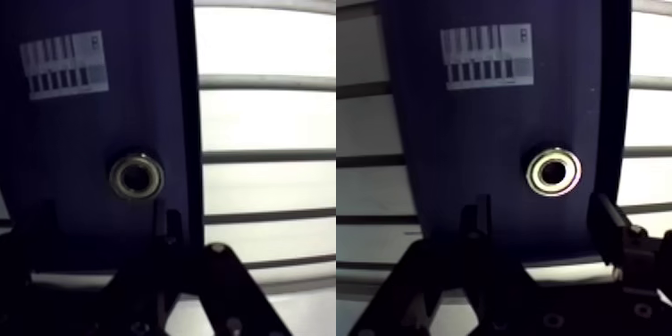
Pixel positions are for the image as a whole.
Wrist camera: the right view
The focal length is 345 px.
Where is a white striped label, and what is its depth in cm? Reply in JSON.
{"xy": [488, 55], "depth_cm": 18.5}
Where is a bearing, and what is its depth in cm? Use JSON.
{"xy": [554, 171], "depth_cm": 21.7}
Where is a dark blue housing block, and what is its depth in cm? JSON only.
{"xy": [460, 134], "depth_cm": 20.8}
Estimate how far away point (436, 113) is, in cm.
20.1
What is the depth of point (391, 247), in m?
0.263
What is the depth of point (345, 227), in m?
0.253
